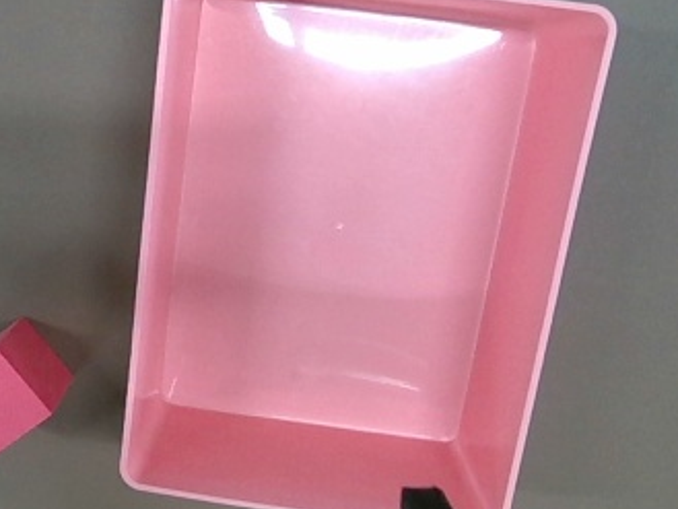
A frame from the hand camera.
The nearer to the camera, of the point at [211, 108] and the point at [602, 448], is the point at [211, 108].
The nearer to the camera, of the point at [639, 406] and the point at [202, 91], is the point at [202, 91].
The camera sees the point at [188, 281] at a depth of 56 cm.
